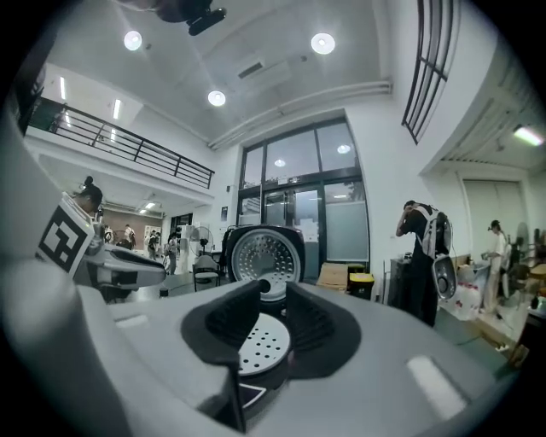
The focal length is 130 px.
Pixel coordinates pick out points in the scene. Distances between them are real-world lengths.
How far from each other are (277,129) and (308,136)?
0.980 meters

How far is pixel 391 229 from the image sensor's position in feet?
6.061

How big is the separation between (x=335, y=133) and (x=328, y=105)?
0.851 metres

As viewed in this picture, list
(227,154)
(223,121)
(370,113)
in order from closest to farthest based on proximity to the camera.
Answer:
(370,113) < (223,121) < (227,154)

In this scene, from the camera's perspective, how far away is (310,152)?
3105mm

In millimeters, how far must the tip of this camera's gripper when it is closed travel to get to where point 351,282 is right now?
2285

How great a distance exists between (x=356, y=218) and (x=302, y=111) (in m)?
3.249

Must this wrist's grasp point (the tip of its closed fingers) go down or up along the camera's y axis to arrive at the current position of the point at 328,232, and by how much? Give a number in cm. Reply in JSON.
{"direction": "down", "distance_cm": 22.6}

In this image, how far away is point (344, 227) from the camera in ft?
8.290

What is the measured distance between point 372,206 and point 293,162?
223.2cm

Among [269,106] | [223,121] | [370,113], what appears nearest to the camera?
[370,113]

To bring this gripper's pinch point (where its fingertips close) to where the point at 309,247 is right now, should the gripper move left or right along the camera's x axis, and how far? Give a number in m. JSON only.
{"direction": "right", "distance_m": 0.771}

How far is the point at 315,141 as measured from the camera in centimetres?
307.6

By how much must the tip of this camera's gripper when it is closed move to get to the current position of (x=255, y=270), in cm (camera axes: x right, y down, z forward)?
(-5.6, 10.8, 28.7)

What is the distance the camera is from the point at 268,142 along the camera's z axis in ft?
12.532

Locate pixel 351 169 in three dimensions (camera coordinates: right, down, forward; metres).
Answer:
(1.709, -1.123, 2.522)

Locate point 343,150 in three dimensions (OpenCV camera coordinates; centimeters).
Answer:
(166.1, -168.6, 271.0)

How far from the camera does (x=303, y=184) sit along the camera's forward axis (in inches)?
120.41

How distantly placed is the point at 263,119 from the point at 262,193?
2304 millimetres

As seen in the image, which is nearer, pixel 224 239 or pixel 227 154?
pixel 224 239

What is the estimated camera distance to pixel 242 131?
3695 millimetres

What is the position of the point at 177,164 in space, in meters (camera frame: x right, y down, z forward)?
(-3.008, -1.700, 3.208)

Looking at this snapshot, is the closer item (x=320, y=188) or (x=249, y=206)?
(x=320, y=188)

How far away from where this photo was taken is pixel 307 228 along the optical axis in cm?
289.0

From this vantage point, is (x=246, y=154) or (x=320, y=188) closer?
(x=320, y=188)

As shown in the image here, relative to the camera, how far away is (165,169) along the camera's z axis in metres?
2.967

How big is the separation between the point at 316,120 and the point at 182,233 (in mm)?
5639
